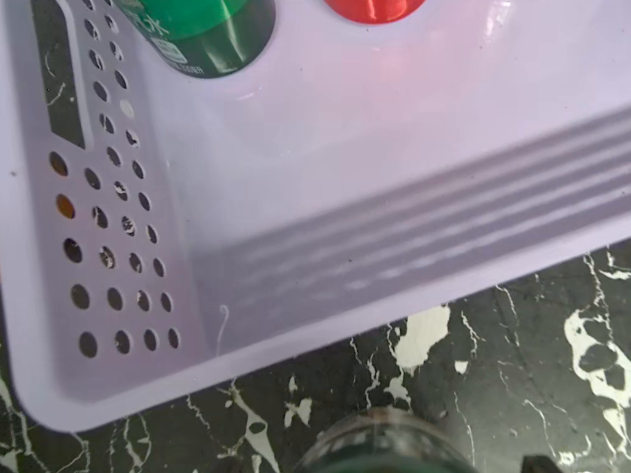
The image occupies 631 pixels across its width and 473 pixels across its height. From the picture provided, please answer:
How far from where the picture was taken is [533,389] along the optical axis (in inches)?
6.69

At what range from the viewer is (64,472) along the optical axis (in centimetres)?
21.0

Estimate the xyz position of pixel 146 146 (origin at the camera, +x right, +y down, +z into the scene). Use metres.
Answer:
(-0.078, -0.040, 0.218)

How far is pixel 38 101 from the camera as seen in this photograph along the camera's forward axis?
6.31 inches

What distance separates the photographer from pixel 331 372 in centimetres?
19.1

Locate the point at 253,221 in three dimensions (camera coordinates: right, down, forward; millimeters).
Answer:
(-28, -7, 211)

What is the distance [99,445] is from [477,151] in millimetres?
220

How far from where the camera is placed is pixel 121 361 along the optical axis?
153mm

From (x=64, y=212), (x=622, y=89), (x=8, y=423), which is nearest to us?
(x=64, y=212)

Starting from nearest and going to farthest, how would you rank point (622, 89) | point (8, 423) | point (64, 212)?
point (64, 212), point (622, 89), point (8, 423)

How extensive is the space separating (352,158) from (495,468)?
5.90 inches

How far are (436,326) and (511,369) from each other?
0.04m

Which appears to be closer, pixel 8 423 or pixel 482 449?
pixel 482 449

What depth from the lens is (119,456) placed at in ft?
0.67

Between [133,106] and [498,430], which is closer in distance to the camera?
[498,430]

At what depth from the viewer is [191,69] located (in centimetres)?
21.7

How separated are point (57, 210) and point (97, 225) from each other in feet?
0.07

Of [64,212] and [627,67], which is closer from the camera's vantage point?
[64,212]

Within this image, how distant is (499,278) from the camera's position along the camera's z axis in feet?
0.35

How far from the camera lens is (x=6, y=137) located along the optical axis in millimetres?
147

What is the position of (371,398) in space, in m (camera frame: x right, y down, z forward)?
(0.026, 0.069, 0.185)

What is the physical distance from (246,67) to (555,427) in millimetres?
224

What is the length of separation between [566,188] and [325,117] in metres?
0.12
